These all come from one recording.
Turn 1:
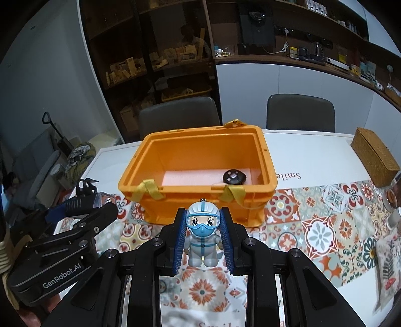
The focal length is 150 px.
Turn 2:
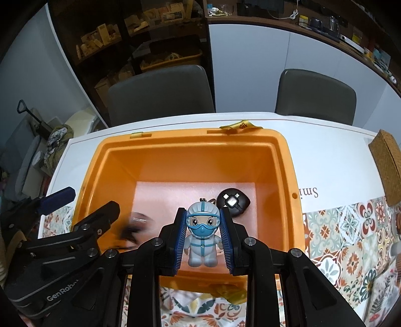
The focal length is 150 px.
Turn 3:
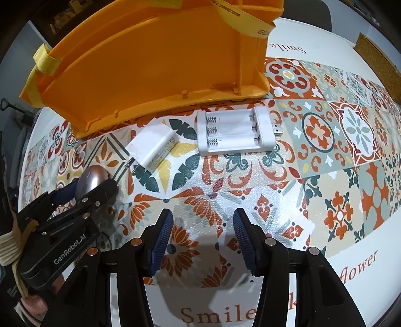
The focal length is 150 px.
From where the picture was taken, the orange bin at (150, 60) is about 106 mm away.
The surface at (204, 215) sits 139 mm from the camera.
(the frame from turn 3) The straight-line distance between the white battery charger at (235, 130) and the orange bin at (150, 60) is 108 mm.
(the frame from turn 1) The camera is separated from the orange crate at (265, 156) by 270 mm.
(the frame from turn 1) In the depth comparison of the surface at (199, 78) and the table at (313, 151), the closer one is the table at (313, 151).
